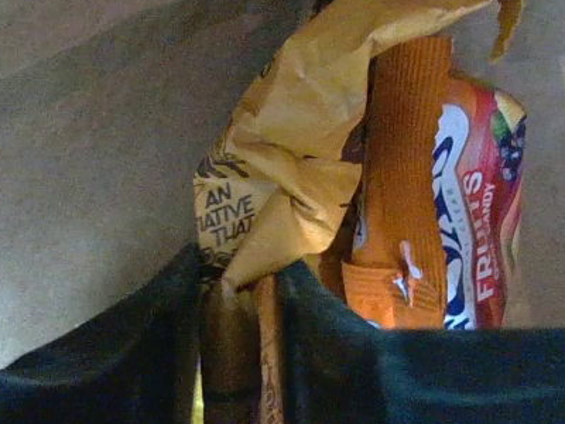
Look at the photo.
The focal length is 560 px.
Input: What's the camera depth reading for the crumpled yellow packet located at (321, 95) in inches?
Output: roughly 4.8 inches
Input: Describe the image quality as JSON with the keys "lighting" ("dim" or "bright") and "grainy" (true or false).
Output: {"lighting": "dim", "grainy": true}
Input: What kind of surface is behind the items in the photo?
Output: The items are against a plain, dull grey-brown surface.
Input: Tell me which of the point at (527, 65) and the point at (9, 202) is more distant from the lens.
Output: the point at (527, 65)
Input: Tell me: the point at (552, 0) or the point at (270, 259), which is nearer the camera?
Output: the point at (270, 259)
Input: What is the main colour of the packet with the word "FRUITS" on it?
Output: Mostly red
